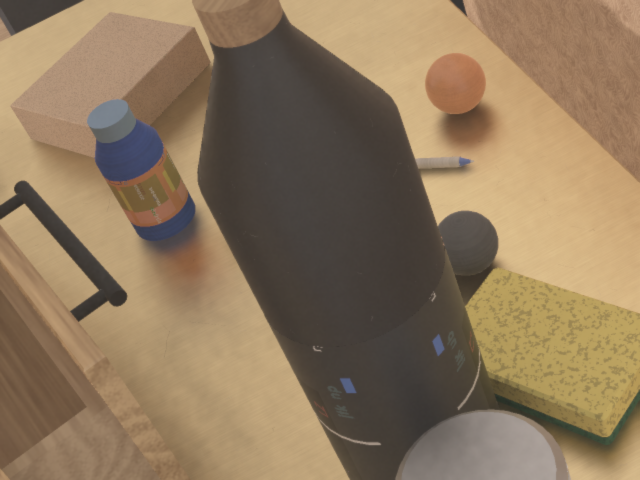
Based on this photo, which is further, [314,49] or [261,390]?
[261,390]

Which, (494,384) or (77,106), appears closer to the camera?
(494,384)

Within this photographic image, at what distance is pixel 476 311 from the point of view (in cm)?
66.4

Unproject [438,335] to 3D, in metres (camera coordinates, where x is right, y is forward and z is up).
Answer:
(0.053, 0.518, -0.042)

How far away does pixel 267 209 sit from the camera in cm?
44.8

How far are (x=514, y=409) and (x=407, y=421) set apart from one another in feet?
0.401

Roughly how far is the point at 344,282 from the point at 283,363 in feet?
0.827

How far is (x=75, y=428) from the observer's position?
1.776ft

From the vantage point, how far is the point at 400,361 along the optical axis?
0.511 m

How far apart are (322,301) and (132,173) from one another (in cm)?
34.4

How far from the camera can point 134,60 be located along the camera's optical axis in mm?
942

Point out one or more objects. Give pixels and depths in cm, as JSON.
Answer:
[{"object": "bottle", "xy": [335, 237], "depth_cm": 45.6}, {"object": "sponge", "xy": [558, 353], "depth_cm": 62.6}]

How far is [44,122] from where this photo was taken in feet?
3.078

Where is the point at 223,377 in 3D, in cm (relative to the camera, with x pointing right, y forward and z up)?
(-6.0, 72.3, -8.5)

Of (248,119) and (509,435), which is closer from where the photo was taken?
(248,119)

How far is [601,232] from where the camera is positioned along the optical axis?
71.1 cm

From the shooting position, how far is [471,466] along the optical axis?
491 mm

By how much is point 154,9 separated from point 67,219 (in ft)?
0.889
